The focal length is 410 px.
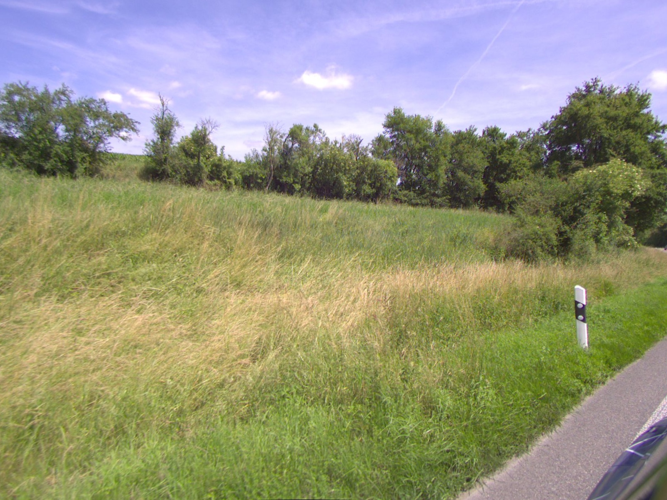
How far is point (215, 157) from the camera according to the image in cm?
2830

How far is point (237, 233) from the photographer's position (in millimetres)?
9580

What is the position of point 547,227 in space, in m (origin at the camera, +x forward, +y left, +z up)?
(17.90, -8.87, 0.90)

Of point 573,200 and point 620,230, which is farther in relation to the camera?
point 620,230

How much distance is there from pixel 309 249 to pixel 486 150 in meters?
47.7

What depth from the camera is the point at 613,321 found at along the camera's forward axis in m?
7.65

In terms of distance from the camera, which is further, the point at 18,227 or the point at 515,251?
the point at 515,251

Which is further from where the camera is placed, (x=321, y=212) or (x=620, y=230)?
(x=620, y=230)

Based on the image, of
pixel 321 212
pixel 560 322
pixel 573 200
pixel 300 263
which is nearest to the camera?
pixel 560 322

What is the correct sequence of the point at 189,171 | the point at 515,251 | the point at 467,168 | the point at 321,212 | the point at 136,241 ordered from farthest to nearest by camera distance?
1. the point at 467,168
2. the point at 189,171
3. the point at 515,251
4. the point at 321,212
5. the point at 136,241

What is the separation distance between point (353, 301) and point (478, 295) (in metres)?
3.24

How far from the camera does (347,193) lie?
37.7 metres

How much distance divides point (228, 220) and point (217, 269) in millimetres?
2282

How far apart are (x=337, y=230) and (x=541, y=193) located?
13.8 metres

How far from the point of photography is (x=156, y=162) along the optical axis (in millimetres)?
25918

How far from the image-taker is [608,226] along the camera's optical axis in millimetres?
25379

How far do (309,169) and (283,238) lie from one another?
22.7 m

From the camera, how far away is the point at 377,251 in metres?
11.5

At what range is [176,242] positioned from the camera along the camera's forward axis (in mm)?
8036

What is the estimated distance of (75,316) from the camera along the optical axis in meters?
4.86

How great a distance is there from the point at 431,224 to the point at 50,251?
12902 mm

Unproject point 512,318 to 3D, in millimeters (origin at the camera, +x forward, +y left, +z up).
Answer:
(8196, -3413, -1254)

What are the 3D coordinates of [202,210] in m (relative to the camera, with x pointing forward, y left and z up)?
(9.44, 3.05, 0.89)
